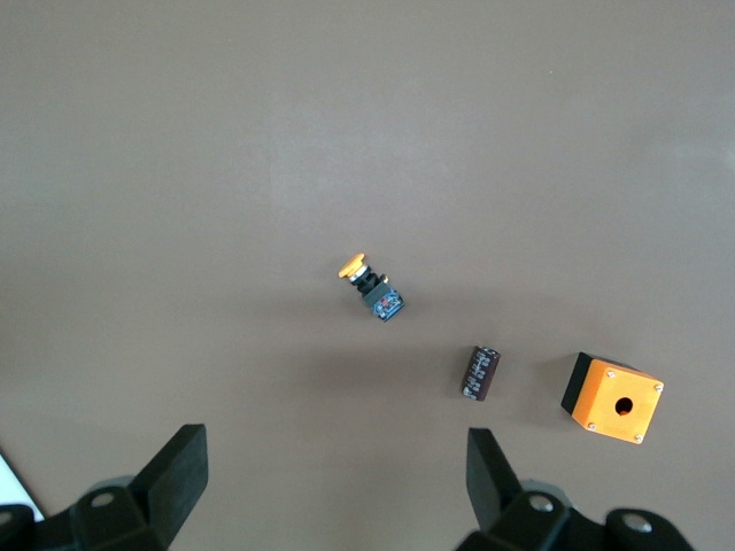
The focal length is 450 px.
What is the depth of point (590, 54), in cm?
50.9
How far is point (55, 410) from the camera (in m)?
0.552
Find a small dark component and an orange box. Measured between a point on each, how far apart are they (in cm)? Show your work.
Small dark component: pixel (480, 374), depth ≈ 53.1 cm
Orange box: pixel (611, 398), depth ≈ 49.9 cm
Offset across the image ≈ 14.3 cm
Depth offset = 53.1 − 49.9 = 3.2 cm
Distance = √(offset across the image² + depth offset²) = √(14.3² + 3.2²) = 14.7 cm
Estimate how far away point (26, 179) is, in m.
0.516
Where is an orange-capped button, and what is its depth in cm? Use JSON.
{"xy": [370, 288], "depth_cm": 51.7}
